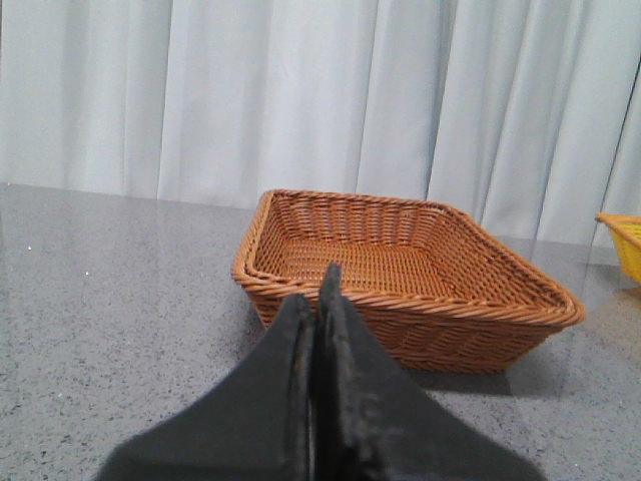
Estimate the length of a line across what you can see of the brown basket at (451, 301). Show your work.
True size ≈ 24.4 cm
Opposite edges: (246, 233), (565, 326)
Size in the image = √((565 − 246)² + (326 − 233)²) = 332 px
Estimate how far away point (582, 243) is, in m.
0.815
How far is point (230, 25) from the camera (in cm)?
72.7
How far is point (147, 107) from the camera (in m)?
0.750
